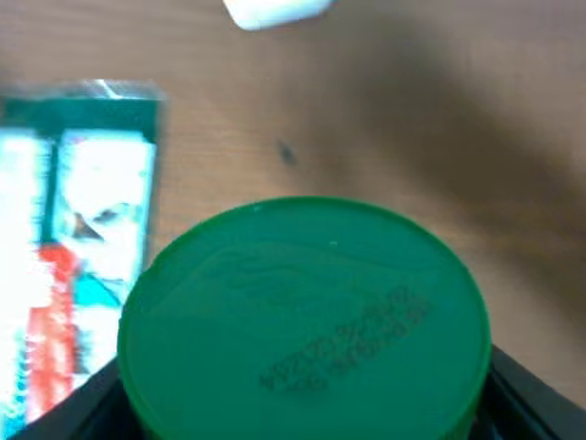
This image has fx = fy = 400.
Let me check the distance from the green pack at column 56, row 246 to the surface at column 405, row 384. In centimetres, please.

about 30.4 centimeters

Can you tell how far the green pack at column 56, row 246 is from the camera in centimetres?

about 29.5 centimeters

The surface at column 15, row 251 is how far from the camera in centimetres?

about 29.5 centimeters

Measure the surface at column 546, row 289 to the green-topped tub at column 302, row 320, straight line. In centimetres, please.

about 30.5 centimeters

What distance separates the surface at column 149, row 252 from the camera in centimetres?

about 30.5 centimeters

